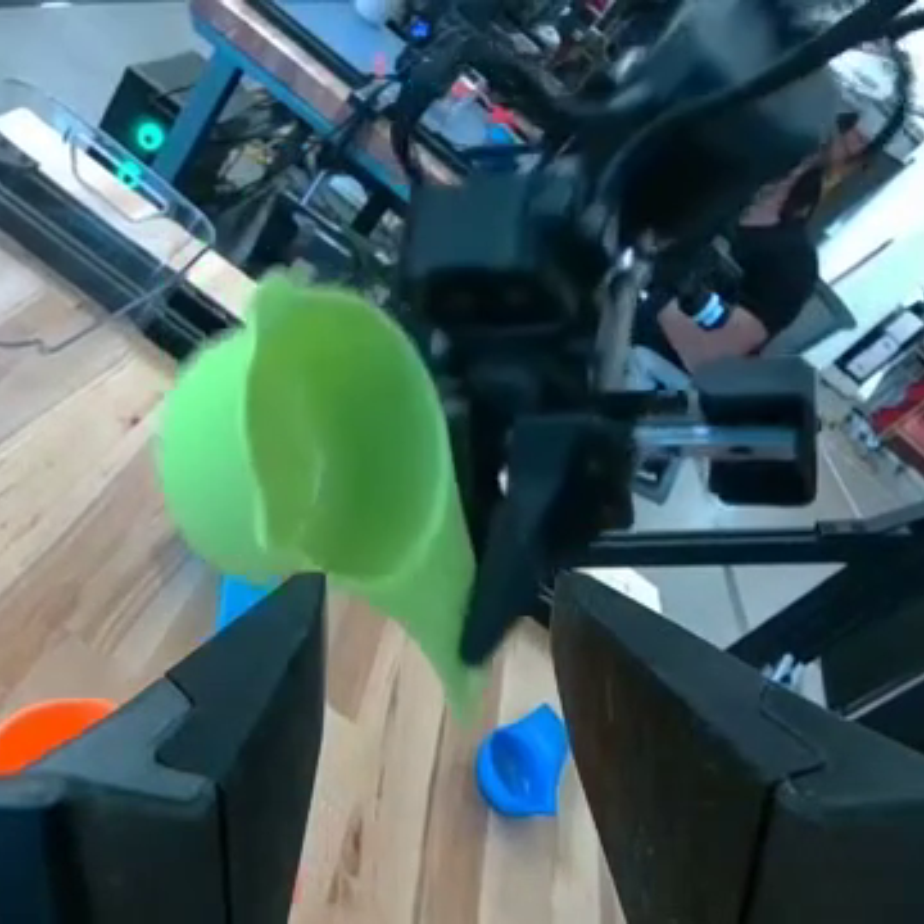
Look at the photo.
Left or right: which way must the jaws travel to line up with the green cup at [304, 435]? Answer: Left.
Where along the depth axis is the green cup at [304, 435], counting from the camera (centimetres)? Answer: 19.6 centimetres.
